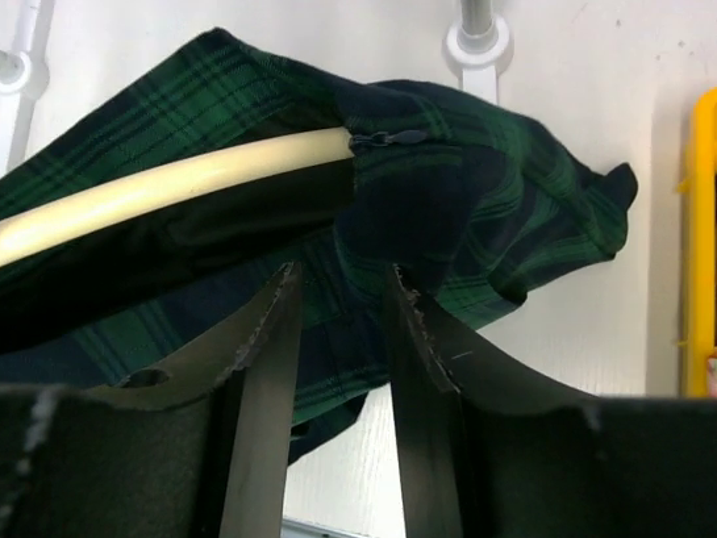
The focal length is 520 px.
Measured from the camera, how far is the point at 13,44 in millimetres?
660

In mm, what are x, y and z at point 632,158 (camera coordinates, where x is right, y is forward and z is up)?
(235, 453, 97)

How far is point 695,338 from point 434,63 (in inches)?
13.69

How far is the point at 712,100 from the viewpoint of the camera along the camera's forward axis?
1.246 ft

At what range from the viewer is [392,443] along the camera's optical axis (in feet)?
1.464

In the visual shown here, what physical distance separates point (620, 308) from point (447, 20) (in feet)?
1.099

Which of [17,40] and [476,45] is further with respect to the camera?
[17,40]

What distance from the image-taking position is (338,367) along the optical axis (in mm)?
242

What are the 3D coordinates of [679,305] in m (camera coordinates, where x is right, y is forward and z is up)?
(0.258, 0.425, -0.029)

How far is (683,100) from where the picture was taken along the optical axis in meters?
0.447

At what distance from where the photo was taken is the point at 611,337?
433 mm

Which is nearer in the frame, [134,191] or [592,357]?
[134,191]

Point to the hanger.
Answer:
(151, 192)

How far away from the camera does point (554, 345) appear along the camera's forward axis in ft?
1.447

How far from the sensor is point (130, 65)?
2.040ft

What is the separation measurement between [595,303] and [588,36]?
24.7 cm

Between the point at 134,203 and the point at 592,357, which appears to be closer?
the point at 134,203

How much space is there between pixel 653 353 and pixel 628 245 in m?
0.091
